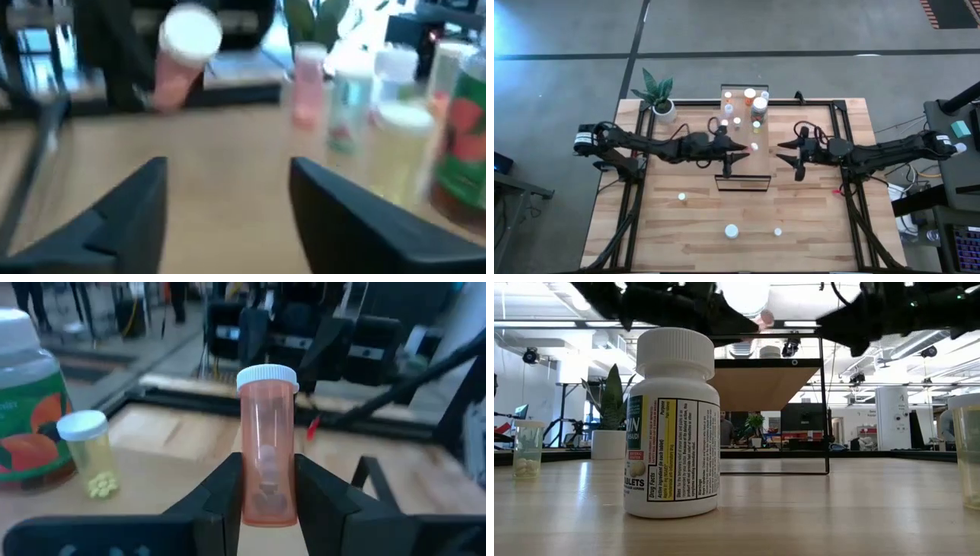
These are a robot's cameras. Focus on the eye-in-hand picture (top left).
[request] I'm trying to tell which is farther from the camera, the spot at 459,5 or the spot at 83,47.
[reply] the spot at 459,5
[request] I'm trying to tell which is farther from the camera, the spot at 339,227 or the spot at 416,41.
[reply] the spot at 416,41
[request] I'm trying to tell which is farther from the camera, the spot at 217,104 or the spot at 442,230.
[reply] the spot at 217,104
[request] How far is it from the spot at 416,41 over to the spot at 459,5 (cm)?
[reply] 63.9 cm
